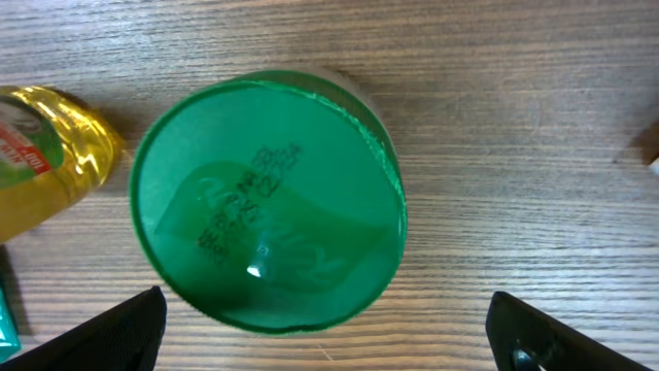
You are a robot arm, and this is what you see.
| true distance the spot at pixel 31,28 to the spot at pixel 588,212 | 27 centimeters |
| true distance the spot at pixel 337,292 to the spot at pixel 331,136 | 4 centimeters |
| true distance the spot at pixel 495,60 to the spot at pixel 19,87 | 21 centimeters |
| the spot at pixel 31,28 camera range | 15 centimeters |
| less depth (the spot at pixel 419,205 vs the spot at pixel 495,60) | The spot at pixel 495,60 |
